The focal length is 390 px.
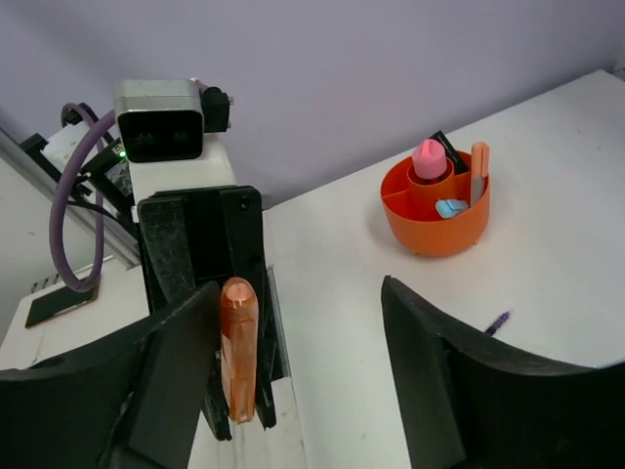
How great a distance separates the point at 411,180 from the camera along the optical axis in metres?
0.533

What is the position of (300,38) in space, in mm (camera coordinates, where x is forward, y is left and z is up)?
(607, 22, 315)

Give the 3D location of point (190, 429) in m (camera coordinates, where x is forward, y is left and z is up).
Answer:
(0.111, 0.036, -0.056)

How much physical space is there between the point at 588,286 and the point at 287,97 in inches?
20.77

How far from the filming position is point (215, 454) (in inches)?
19.59

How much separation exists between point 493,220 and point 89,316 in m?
0.764

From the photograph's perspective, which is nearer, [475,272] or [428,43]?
[475,272]

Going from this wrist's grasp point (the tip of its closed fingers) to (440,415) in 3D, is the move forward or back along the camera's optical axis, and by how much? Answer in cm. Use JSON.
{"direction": "back", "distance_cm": 6.9}

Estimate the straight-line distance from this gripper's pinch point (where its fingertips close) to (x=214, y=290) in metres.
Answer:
0.033

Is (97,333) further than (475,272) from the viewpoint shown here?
Yes

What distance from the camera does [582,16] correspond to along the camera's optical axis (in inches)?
26.25

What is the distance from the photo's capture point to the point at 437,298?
527 millimetres

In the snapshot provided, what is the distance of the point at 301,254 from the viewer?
2.202 feet

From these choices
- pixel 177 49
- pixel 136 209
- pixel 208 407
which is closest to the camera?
pixel 208 407

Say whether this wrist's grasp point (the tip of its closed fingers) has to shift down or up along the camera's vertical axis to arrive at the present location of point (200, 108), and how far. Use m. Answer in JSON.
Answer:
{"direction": "up", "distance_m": 0.086}

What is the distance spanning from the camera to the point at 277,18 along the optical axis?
1.910 feet

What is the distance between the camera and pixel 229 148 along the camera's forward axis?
2.342 ft

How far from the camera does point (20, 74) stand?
1.879 ft

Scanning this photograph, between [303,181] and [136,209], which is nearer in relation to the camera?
[136,209]

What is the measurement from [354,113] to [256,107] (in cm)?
18.1

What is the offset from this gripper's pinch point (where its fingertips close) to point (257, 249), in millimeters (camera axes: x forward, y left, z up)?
(68, 27, 12)

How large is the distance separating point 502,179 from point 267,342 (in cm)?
53.3

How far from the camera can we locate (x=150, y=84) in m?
0.196

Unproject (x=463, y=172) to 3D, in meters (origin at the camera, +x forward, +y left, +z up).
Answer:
(0.549, -0.213, 0.093)

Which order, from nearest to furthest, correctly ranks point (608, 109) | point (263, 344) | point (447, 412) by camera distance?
point (447, 412), point (263, 344), point (608, 109)

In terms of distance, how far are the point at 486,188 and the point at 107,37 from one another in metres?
0.579

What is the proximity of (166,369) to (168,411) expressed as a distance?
11mm
